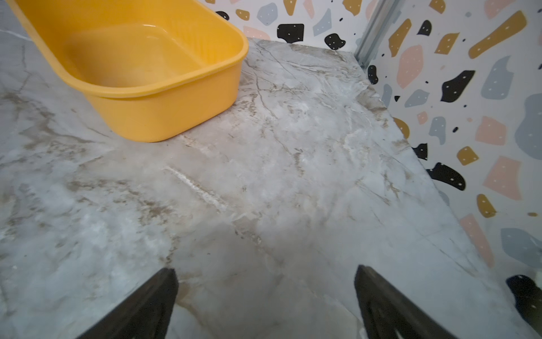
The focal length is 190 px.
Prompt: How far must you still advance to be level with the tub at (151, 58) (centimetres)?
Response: That'd be 23.8 centimetres.

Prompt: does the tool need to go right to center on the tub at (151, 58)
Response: Nope

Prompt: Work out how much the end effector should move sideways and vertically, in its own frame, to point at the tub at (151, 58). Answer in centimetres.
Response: Move the gripper 16.5 centimetres to the left and 9.8 centimetres up.

